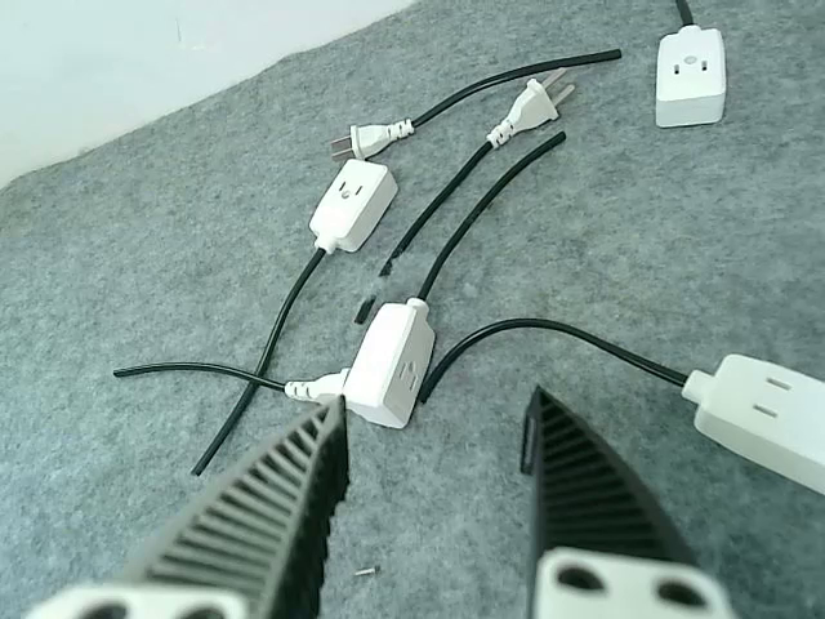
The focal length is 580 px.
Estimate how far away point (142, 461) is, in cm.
29.8
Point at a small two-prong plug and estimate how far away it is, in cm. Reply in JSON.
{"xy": [534, 108], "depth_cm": 31.6}
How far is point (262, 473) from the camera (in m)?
0.099
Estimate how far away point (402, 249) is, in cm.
30.8
